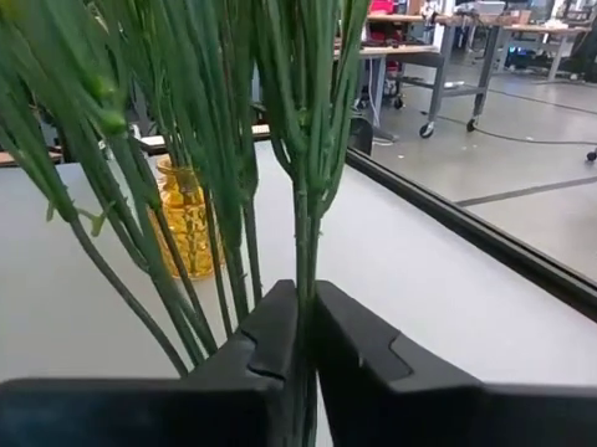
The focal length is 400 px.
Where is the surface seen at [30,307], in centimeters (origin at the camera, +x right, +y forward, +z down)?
(-21.4, 30.3, 6.7)

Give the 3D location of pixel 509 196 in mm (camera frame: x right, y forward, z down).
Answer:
(1309, 2600, -167)

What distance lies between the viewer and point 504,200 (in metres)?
2.546

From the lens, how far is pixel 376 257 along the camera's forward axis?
388 mm

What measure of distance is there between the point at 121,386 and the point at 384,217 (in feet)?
1.440

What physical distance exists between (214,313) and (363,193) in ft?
0.891

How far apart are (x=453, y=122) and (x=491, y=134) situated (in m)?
0.428

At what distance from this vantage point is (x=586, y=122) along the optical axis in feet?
13.111

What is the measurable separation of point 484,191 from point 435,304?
2558mm

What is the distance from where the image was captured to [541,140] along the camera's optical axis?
11.604ft

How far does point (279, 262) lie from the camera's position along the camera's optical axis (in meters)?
0.374

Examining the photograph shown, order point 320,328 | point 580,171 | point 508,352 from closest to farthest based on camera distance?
point 320,328
point 508,352
point 580,171

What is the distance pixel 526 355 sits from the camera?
0.289 metres

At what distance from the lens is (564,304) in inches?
13.38

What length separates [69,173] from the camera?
1.796ft

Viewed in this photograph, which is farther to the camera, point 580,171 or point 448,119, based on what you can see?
point 448,119

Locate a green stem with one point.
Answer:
(302, 186)

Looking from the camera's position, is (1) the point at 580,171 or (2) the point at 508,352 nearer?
(2) the point at 508,352
